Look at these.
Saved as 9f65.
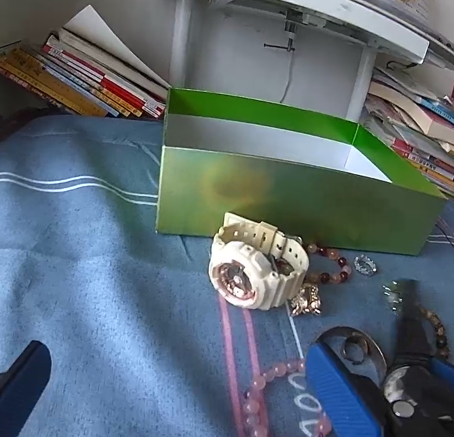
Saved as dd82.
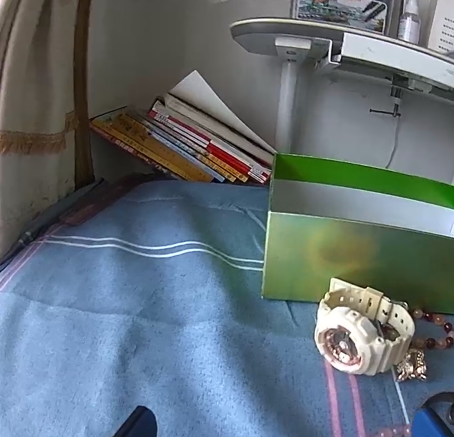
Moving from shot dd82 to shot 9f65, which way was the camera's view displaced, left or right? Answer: right
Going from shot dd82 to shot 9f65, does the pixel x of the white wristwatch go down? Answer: yes
